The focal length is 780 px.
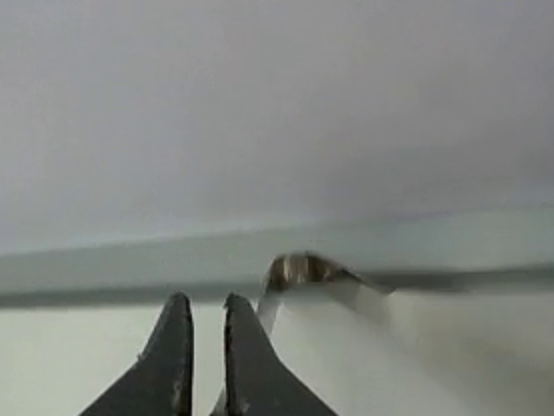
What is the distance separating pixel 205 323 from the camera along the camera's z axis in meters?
0.297

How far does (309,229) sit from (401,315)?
0.052m

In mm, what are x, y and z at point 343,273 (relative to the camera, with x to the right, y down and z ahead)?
(23, 23, 277)

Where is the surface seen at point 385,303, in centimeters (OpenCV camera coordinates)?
(3.6, 3.2, 26.3)

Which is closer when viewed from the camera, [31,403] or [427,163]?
[427,163]

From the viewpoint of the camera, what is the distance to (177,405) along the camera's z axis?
3.71 inches

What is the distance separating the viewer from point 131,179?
0.919 feet

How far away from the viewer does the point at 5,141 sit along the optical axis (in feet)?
0.879

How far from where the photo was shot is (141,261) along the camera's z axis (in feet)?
1.086

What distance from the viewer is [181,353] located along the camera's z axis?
0.377 ft

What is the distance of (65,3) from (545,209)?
15.7 centimetres

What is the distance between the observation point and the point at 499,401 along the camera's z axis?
0.753 ft

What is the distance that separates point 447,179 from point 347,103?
47 mm

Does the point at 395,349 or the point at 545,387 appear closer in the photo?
the point at 545,387

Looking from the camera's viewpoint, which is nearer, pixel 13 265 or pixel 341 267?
pixel 341 267

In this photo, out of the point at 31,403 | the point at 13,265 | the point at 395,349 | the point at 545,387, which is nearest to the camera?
the point at 545,387

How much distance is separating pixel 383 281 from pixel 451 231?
0.028 metres

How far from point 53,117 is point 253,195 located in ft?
0.244

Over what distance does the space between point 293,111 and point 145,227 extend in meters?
0.115

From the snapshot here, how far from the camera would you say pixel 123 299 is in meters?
0.328

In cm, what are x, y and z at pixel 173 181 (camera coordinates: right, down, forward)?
(-3.7, -1.0, 27.7)

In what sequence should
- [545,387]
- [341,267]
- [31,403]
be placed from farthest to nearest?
[31,403], [341,267], [545,387]

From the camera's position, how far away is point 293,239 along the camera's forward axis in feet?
0.963
